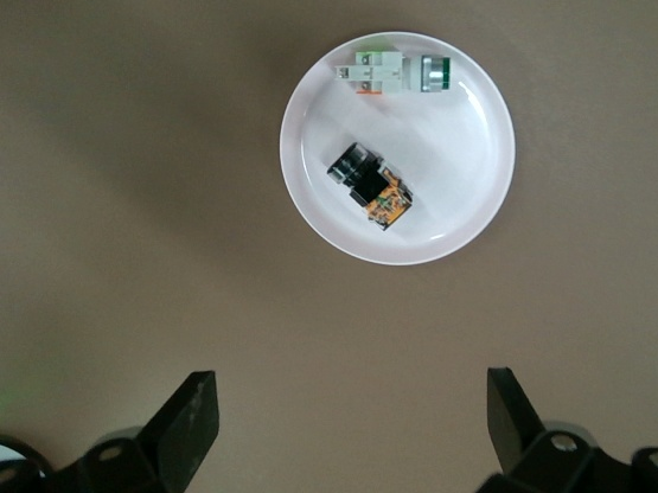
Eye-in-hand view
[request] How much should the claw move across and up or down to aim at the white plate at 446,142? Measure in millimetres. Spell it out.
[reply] right: sixty-three millimetres, then up: eighty-nine millimetres
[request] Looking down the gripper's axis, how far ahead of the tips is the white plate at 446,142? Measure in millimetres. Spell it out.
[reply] two hundred ten millimetres
